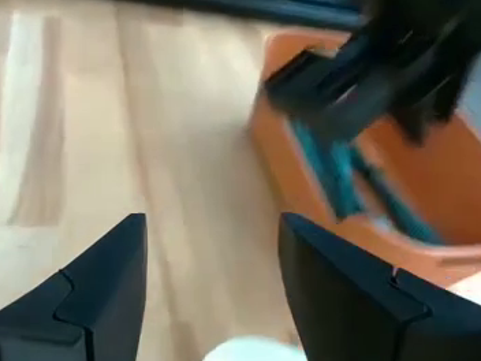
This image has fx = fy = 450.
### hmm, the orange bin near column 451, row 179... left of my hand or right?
The answer is right.

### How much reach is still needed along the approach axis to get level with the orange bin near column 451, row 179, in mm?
I'd say 207 millimetres.

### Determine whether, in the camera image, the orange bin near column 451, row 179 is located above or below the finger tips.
In the camera image, the orange bin near column 451, row 179 is above the finger tips.

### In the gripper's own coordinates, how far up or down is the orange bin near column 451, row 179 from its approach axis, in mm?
Go 72 millimetres down.

